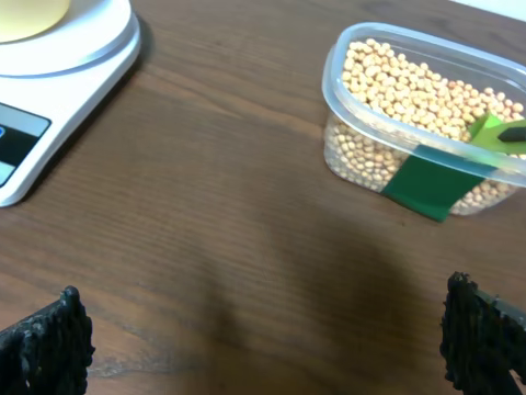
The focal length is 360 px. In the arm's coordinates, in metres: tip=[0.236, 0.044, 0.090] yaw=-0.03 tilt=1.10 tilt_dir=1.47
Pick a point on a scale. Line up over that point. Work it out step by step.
Scale: pixel (4, 97)
Going straight down, the gripper lands at: (227, 393)
Offset right in the image ≈ -0.161 m
Offset up in the image ≈ 0.163 m
Image right, in the arm's axes = (cos(yaw), sin(yaw)) = (cos(-0.03), sin(-0.03)) = (1.000, -0.030)
Image up, in the arm's axes = (-sin(yaw), cos(yaw)) = (0.030, 1.000)
Move = offset right × image right + offset up × image up = -0.161 × (1.000, -0.030) + 0.163 × (0.030, 1.000) = (-0.156, 0.168) m
Target = tip + move = (0.236, 0.044) + (-0.156, 0.168) = (0.080, 0.212) m
Distance to move = √((-0.156)² + 0.168²) = 0.229 m
Lined up before the move (within 0.02 m)? 0.229 ≥ 0.02, so no
